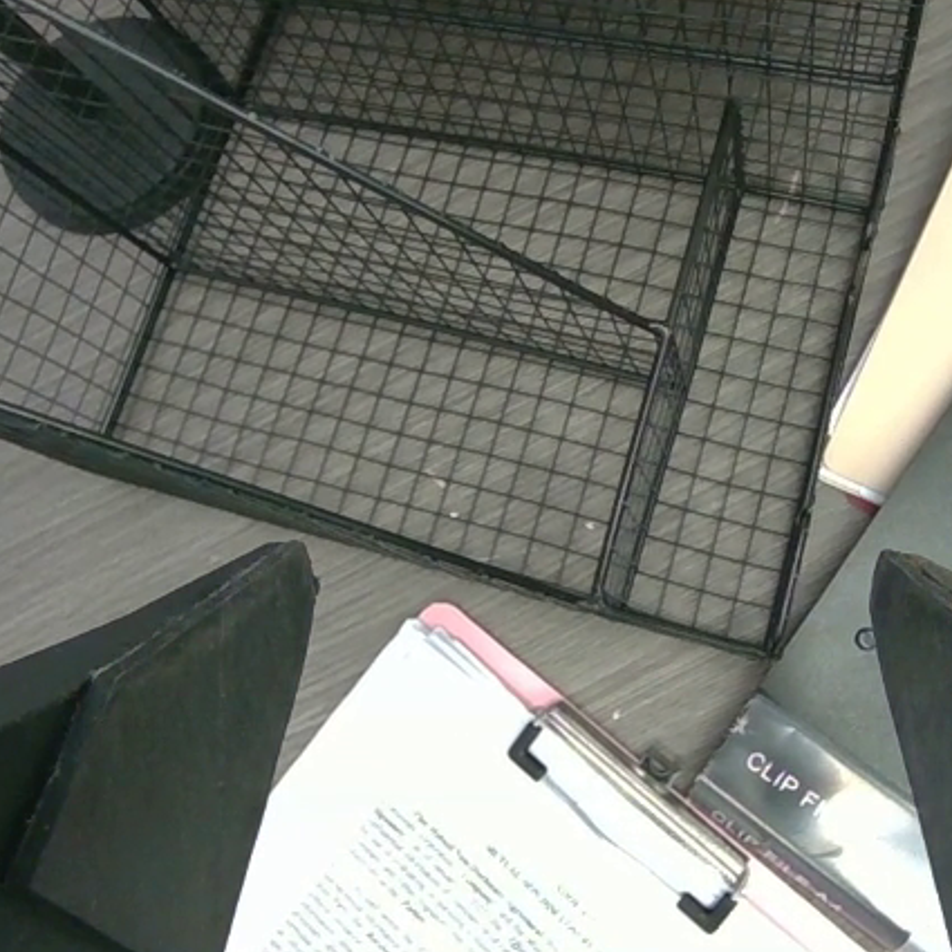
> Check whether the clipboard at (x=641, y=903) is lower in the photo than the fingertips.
Yes.
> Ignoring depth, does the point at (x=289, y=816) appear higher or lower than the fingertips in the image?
The point at (x=289, y=816) is lower in the image.
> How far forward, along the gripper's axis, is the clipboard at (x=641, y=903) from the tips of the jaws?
0.5 in.
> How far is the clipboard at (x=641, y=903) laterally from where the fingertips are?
It's 0.6 in right.
